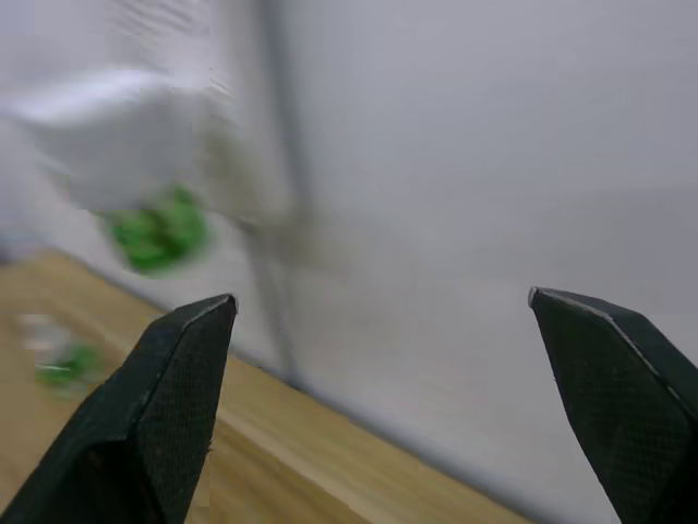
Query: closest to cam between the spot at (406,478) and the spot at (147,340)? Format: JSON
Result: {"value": "spot at (147,340)"}
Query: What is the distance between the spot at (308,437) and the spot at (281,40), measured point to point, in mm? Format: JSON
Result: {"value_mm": 272}
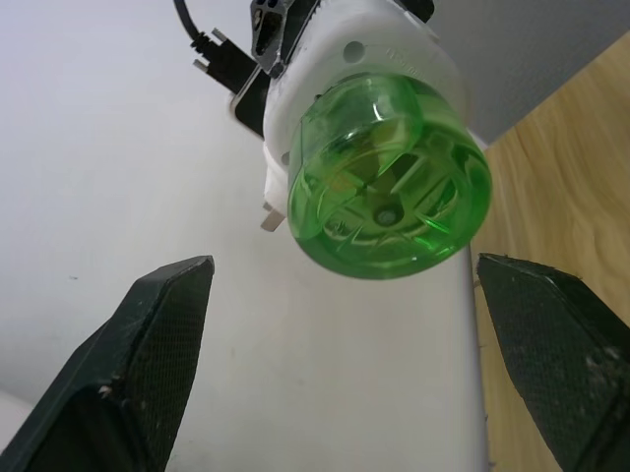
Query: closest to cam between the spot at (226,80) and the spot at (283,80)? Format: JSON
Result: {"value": "spot at (283,80)"}
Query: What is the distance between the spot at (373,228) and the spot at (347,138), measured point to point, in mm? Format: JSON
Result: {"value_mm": 23}
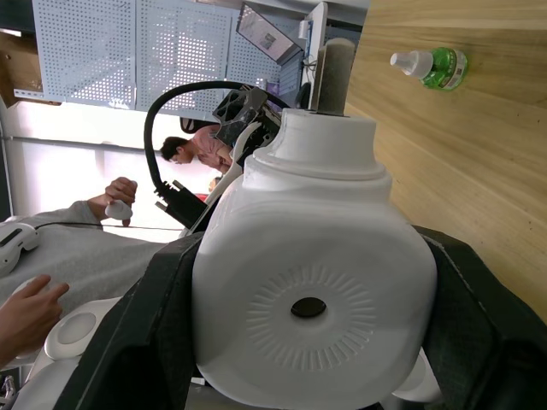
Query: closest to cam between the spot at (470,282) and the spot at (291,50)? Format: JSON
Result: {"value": "spot at (470,282)"}
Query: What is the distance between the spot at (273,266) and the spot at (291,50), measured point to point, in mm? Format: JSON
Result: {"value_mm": 1246}
